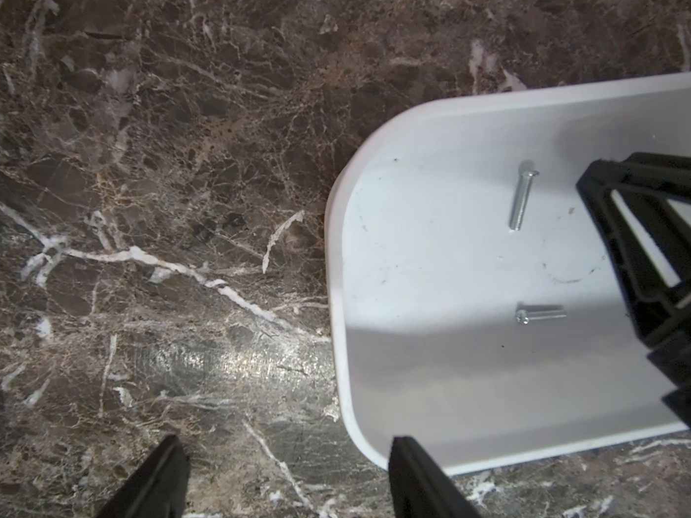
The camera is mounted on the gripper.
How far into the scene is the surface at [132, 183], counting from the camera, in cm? 15.9
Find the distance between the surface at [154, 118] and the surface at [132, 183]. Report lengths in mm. 34
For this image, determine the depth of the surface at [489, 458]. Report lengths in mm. 181
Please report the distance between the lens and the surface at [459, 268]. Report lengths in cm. 21.6
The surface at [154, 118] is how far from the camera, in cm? 15.7
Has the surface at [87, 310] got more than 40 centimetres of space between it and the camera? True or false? false
